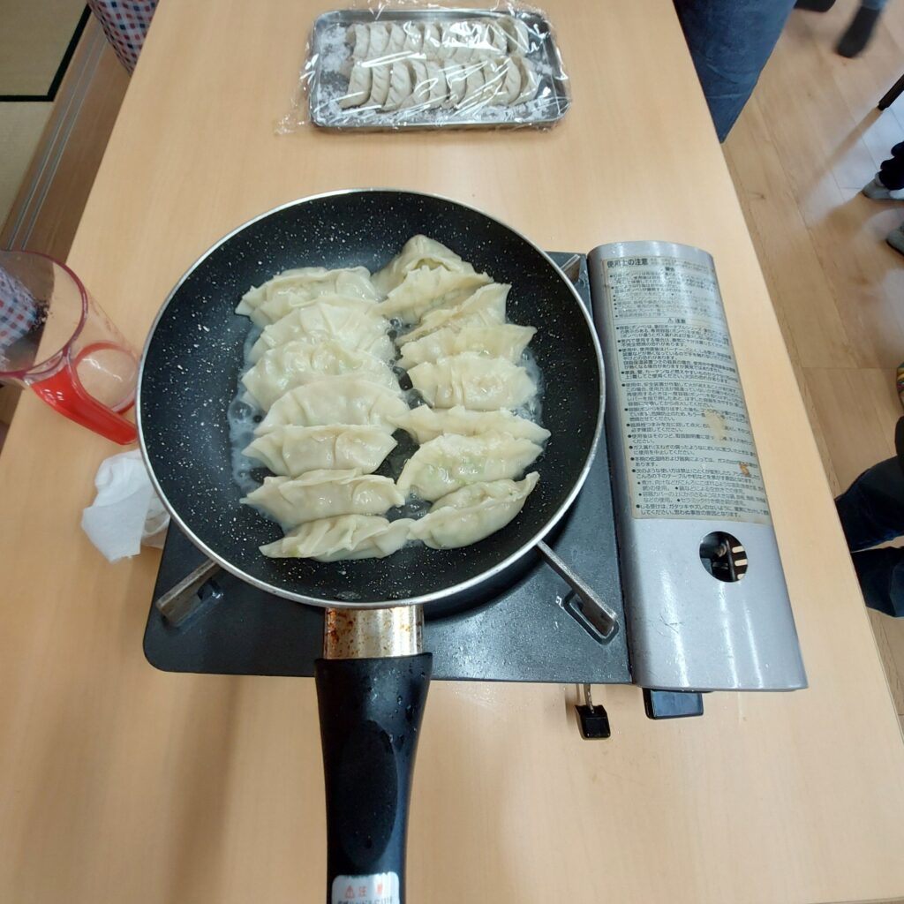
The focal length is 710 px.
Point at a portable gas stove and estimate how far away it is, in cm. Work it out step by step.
Position in the image: (515, 609)
Opposite edges: (148, 628), (781, 582)
Span in the image = sqrt((781 - 148)**2 + (628 - 582)**2) = 635 px
True span ~ 35.9 cm
Distance = focal length * true span / span in the image = 710 * 35.9 / 635 = 40.1 cm
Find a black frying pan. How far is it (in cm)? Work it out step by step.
Position in the image: (391, 580)
Opposite edges: (353, 195), (365, 878)
Span in the image = sqrt((365 - 353)**2 + (878 - 195)**2) = 683 px
True span ~ 42.0 cm
Distance = focal length * true span / span in the image = 710 * 42.0 / 683 = 43.7 cm
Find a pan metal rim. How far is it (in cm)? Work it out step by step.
Position in the image: (406, 599)
Opposite edges: (135, 418), (601, 429)
Span in the image = sqrt((601 - 135)**2 + (429 - 418)**2) = 466 px
True span ~ 23.2 cm
Distance = focal length * true span / span in the image = 710 * 23.2 / 466 = 35.3 cm
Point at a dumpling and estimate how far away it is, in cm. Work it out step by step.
Position in the image: (323, 496)
Opposite edges: (241, 500), (401, 493)
Span in the image = sqrt((401 - 241)**2 + (500 - 493)**2) = 160 px
True span ~ 10.0 cm
Distance = focal length * true span / span in the image = 710 * 10.0 / 160 = 44.4 cm
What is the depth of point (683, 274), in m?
0.474
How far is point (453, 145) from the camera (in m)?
0.645
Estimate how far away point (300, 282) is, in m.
0.509
